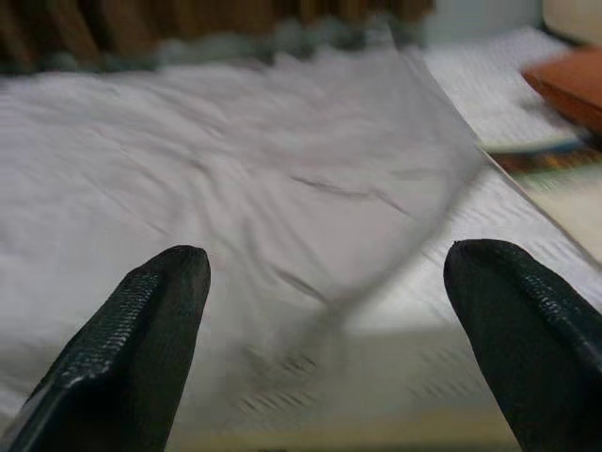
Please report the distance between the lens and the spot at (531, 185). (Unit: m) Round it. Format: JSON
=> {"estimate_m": 0.56}
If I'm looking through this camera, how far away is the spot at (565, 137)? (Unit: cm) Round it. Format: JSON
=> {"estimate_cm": 65}
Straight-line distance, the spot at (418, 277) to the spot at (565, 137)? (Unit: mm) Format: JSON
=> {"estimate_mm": 422}
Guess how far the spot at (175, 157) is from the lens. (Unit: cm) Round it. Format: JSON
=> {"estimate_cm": 75}
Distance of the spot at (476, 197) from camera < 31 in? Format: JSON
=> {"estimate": true}
